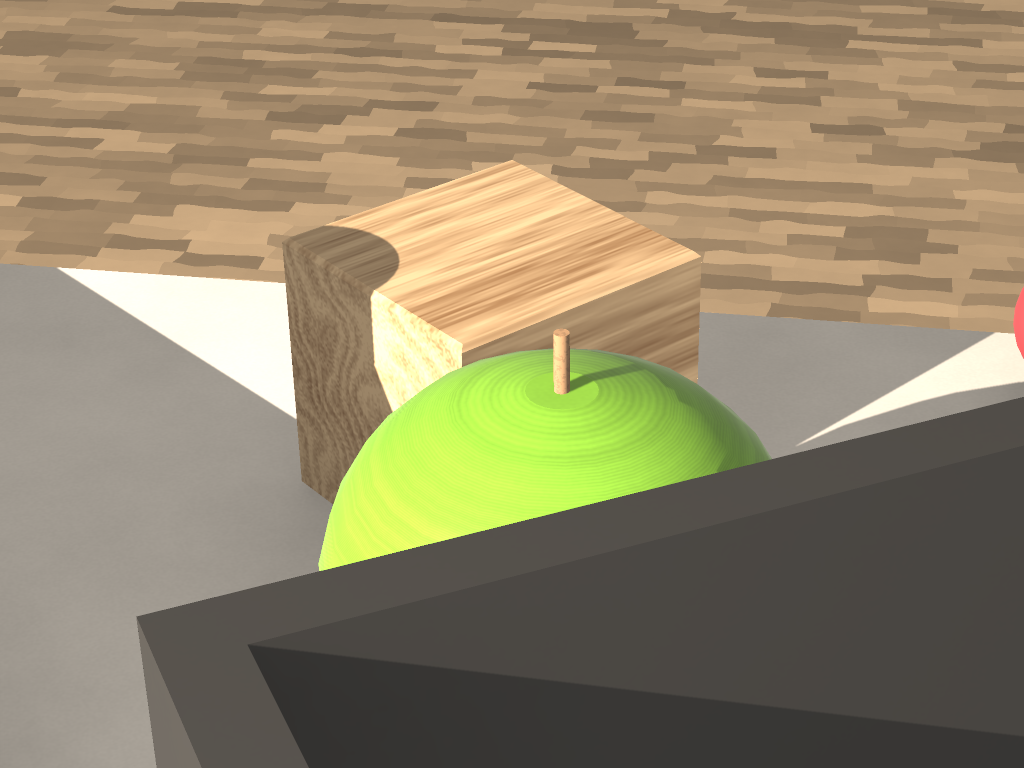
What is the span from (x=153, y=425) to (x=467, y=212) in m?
0.09

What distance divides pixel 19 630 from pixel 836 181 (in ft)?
6.36

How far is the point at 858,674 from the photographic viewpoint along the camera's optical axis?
0.755 ft

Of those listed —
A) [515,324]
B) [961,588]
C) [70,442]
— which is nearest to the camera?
[961,588]

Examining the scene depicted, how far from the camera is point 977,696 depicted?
0.785ft

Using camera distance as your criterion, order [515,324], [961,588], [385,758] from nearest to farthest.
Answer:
[385,758], [961,588], [515,324]

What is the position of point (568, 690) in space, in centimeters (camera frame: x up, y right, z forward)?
(-3.1, 0.6, 21.4)

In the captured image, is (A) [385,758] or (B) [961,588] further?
(B) [961,588]

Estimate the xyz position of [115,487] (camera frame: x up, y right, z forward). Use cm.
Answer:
(-2.2, -8.3, 44.0)

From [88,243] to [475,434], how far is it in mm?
1907

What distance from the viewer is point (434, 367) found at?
38.0 centimetres

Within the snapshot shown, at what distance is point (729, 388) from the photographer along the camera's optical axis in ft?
1.54

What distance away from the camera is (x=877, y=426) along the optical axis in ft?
1.49

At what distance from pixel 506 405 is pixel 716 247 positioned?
1.83m

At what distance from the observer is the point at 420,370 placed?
15.14 inches

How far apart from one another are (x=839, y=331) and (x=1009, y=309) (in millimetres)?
1575

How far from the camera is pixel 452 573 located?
20.5 cm

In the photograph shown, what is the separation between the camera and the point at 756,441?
0.34m

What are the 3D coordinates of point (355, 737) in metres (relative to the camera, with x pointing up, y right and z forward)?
(-0.035, -0.015, 0.206)

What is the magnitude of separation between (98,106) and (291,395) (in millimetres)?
2085

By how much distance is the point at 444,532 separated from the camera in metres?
0.31
